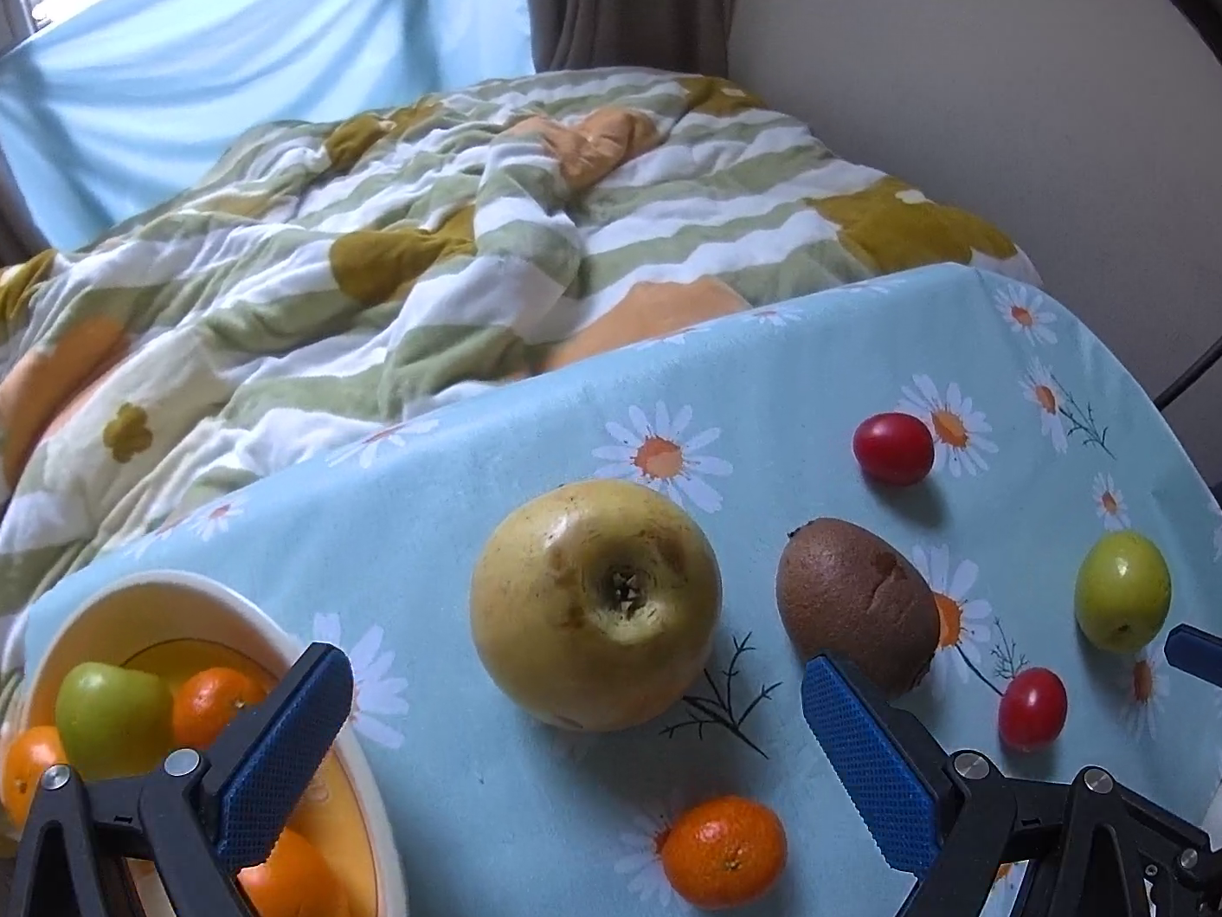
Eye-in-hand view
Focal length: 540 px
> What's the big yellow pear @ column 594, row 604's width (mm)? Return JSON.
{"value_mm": 65}
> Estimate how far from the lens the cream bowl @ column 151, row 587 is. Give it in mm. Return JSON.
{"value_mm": 147}
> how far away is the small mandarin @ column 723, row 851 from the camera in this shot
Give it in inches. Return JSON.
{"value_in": 4.5}
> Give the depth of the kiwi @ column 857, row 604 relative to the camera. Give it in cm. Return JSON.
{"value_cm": 14.1}
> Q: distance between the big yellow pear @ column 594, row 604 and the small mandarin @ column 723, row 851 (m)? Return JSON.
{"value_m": 0.077}
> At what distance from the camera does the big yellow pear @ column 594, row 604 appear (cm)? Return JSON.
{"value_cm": 12.2}
